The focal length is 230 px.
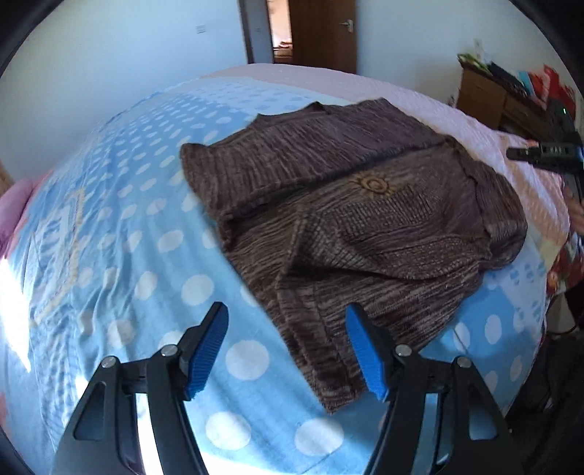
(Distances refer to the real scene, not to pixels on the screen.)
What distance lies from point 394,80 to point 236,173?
7.622ft

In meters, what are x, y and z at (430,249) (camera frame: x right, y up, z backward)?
(0.131, 0.000, -0.172)

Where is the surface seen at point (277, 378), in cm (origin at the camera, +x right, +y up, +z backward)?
(-0.6, -8.7, -13.3)

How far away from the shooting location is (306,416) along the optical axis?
11.6cm

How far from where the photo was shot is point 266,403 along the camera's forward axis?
0.402 feet

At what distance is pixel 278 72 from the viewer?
0.686 metres

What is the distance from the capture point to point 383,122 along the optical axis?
32.0cm

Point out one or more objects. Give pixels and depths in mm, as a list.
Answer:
- brown sweater (365,219): 195 mm
- bed (128,238): 224 mm

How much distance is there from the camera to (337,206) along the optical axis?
208 mm

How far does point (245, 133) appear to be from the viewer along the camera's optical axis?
317 millimetres

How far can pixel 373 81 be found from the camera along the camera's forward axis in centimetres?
57.2

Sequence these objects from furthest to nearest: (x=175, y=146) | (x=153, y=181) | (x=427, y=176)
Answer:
(x=175, y=146) → (x=153, y=181) → (x=427, y=176)

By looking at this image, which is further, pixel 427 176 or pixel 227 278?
pixel 427 176

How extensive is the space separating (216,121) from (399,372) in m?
0.467

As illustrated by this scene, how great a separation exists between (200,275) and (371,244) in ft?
0.491

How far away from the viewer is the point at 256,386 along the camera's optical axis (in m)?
0.130

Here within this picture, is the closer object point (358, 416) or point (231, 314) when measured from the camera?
point (358, 416)

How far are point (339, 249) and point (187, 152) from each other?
0.240 metres
